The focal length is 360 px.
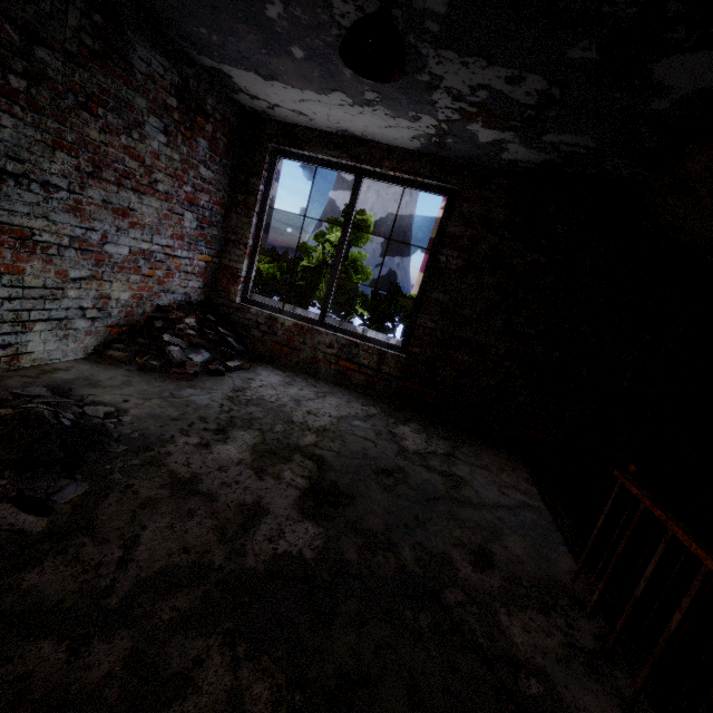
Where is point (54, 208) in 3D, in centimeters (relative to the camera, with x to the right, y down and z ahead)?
(-249, -121, 293)

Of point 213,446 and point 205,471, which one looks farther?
point 213,446

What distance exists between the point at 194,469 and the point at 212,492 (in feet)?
0.89

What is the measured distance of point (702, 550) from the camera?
1.52 m

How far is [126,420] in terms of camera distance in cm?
273

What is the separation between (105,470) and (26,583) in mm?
786

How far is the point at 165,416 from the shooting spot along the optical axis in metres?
2.96

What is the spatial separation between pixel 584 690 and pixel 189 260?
5209 millimetres

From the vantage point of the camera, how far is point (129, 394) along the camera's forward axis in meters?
3.14

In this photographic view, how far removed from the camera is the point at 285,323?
512 centimetres

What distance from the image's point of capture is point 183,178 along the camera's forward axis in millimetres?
4113

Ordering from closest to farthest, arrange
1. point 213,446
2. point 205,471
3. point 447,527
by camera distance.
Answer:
point 205,471, point 447,527, point 213,446

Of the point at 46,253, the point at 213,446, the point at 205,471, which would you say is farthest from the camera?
the point at 46,253

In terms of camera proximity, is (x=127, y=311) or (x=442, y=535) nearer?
(x=442, y=535)

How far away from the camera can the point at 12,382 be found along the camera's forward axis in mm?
2805

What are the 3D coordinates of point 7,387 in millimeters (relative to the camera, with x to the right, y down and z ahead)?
(-2667, 234, 2723)

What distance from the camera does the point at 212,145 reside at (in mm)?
4379

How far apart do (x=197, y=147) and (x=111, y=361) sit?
263 cm

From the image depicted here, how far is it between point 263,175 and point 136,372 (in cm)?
310

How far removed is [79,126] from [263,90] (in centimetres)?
196

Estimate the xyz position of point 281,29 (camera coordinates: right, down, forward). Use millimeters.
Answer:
(-597, -2596, 2830)

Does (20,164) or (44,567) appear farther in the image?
(20,164)

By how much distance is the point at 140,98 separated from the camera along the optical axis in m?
3.34
